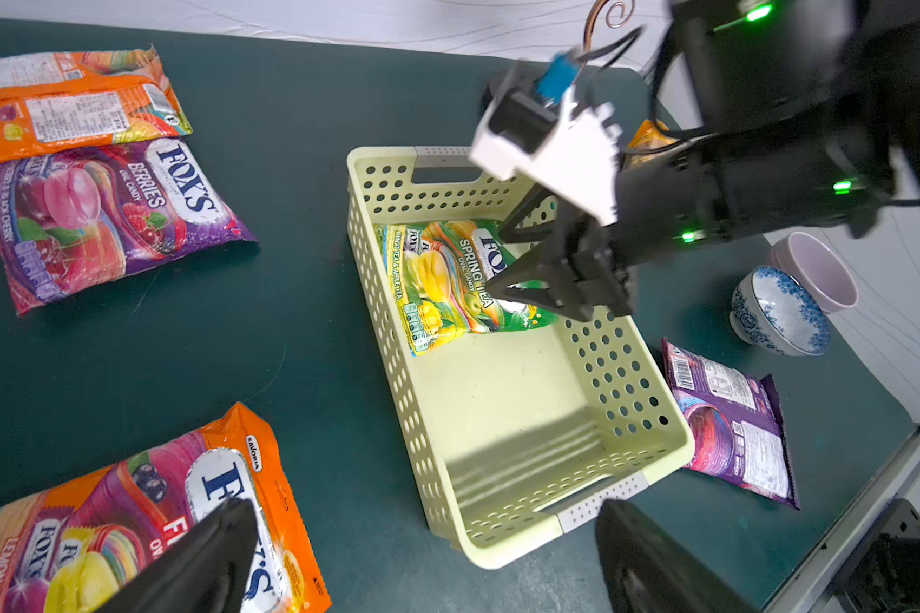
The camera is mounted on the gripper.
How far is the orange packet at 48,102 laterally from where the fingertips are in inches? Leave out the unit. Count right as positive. -11.9
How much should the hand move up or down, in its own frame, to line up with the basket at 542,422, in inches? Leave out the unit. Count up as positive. -5.7
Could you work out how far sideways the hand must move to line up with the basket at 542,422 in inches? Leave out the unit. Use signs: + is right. 4.2
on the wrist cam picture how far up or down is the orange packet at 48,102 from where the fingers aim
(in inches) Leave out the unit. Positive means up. 3.9
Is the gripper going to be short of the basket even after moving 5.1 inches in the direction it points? yes
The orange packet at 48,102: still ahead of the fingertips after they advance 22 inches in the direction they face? no
